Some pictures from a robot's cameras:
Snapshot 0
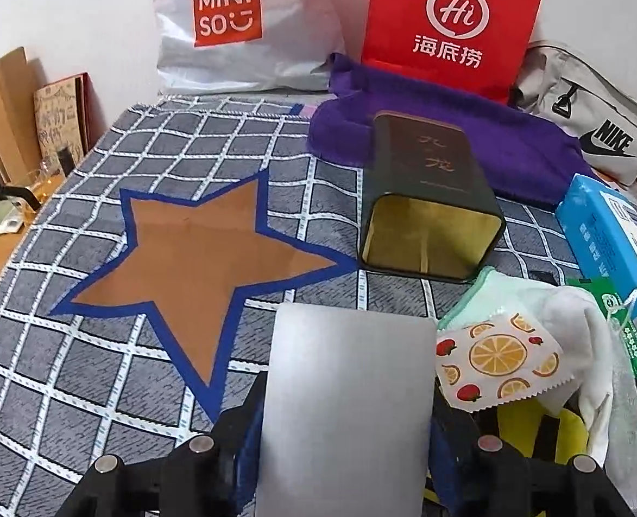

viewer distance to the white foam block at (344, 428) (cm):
8.0
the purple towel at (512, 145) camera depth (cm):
37.7
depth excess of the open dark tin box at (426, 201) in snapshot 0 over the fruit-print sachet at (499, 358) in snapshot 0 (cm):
3.6
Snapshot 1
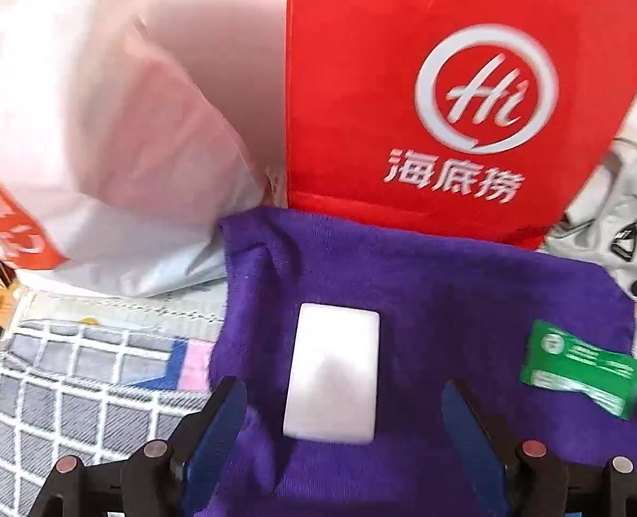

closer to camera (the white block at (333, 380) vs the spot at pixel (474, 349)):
white block at (333, 380)
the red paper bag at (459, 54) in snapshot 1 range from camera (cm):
14.0
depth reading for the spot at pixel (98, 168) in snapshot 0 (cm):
26.6
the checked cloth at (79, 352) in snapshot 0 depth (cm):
15.1
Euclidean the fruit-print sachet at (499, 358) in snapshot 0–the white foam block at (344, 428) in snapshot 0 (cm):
9.3
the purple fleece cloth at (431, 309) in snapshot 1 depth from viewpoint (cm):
24.2
